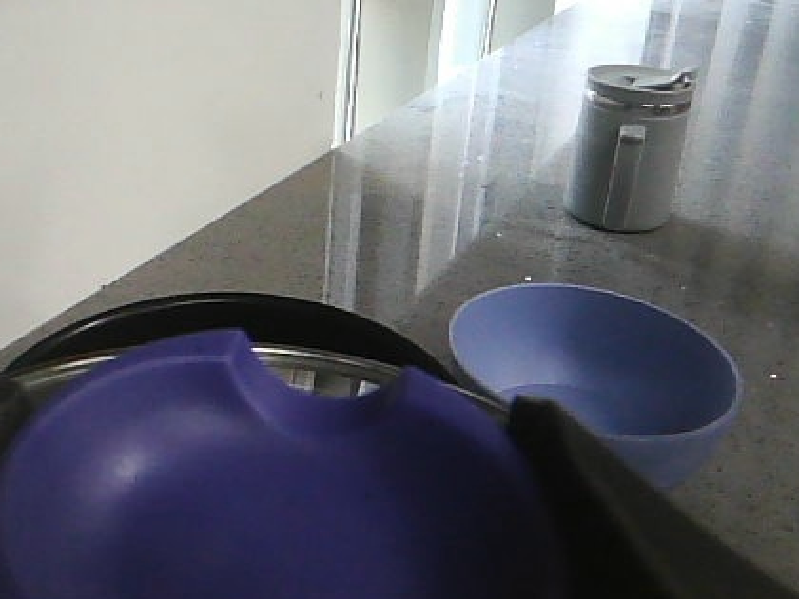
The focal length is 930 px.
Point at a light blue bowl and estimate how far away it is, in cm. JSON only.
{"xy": [630, 369], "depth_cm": 53.6}
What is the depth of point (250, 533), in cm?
8.8
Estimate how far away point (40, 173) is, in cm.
56.9
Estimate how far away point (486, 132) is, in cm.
98.0
